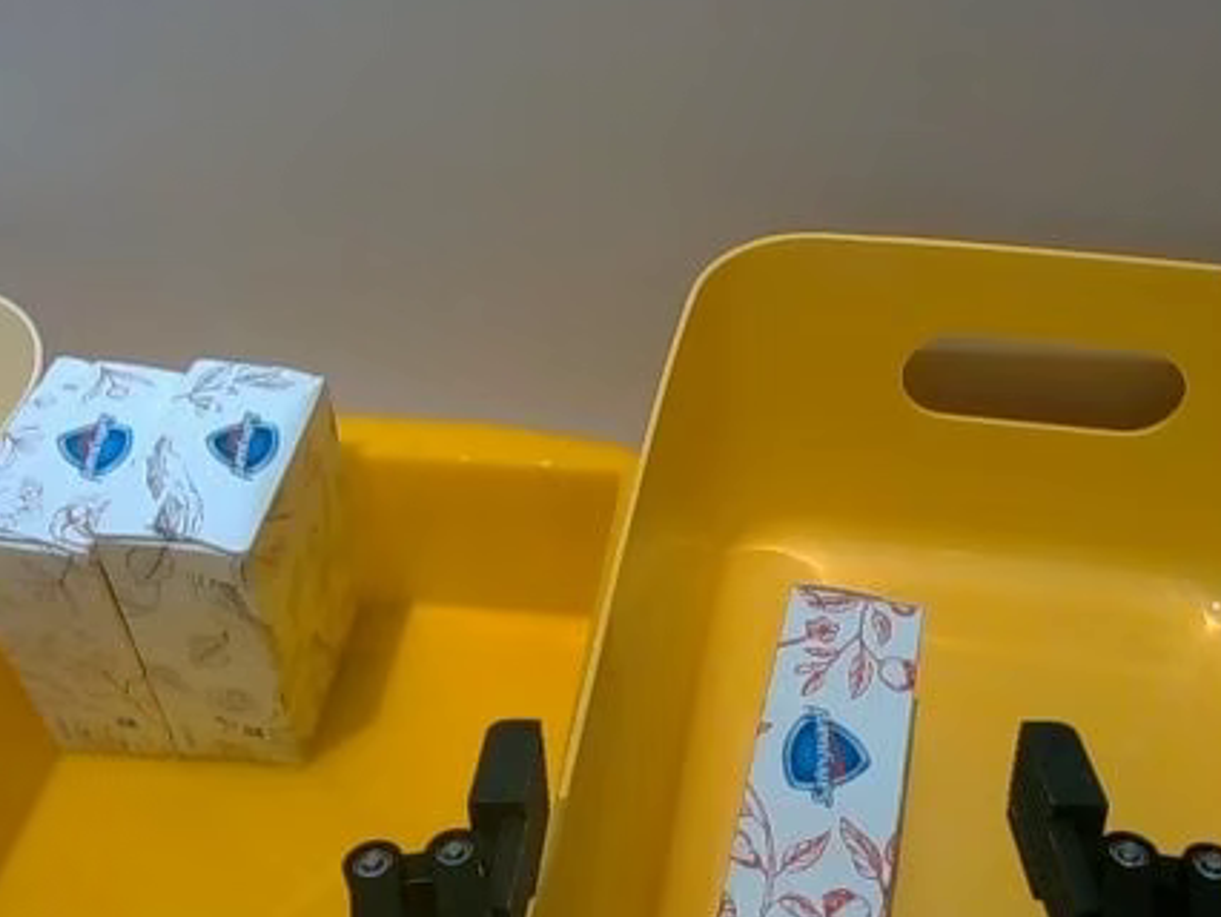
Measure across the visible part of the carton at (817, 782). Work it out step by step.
Real span ≈ 3.5 cm
Edge pixels: (748, 770), (904, 797)
Apparent span = √((904 - 748)² + (797 - 770)²) = 158 px
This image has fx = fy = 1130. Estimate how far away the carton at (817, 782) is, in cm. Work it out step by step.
Distance from the camera = focal length · real span / apparent span = 1130 · 3.5 / 158 = 25.0 cm
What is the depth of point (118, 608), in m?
0.27
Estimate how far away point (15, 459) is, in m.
0.26
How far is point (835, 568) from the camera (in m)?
0.38
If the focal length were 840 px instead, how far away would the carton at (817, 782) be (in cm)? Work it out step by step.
Distance from the camera = focal length · real span / apparent span = 840 · 3.5 / 158 = 18.6 cm
